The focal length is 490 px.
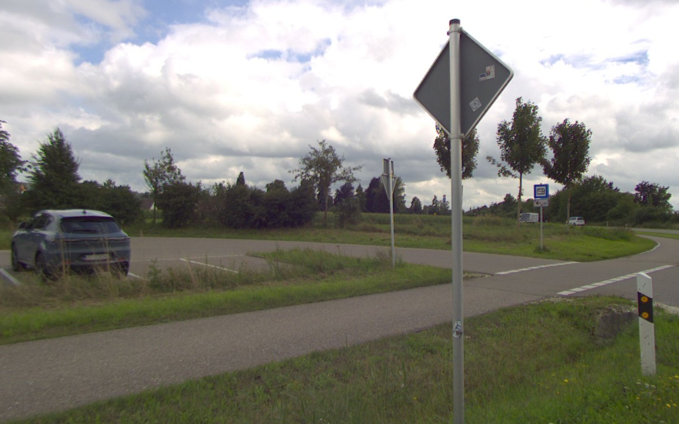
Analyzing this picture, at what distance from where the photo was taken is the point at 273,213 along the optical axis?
100 ft

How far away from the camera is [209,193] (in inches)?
1164

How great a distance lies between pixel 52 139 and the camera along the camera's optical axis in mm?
31293

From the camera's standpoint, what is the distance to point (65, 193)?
30.8 m

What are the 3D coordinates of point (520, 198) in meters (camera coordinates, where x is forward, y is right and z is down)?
(24.95, 9.25, -0.67)

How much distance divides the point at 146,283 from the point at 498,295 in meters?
7.35

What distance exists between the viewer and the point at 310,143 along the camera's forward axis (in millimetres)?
29792

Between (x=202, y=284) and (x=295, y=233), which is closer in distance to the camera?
(x=202, y=284)

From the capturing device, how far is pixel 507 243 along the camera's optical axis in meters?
23.5

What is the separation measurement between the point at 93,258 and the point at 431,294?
23.8ft

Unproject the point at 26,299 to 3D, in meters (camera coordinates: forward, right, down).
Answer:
(8.81, -5.67, 1.53)

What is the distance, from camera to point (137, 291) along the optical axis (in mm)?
9999

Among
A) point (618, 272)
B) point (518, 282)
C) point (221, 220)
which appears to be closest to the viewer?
point (518, 282)

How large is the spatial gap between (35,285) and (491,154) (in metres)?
21.6

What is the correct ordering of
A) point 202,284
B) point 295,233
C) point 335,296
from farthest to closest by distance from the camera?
point 295,233
point 202,284
point 335,296

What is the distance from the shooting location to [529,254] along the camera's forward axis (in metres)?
20.1

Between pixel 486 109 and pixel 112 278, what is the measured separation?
8934mm

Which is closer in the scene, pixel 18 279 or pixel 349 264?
pixel 18 279

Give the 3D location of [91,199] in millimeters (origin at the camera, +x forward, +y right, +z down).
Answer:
(30977, -15761, -745)

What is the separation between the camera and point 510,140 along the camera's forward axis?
2516 centimetres

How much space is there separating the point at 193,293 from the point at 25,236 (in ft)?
15.7

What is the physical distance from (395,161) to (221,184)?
59.4 ft

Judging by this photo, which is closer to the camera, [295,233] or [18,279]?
[18,279]
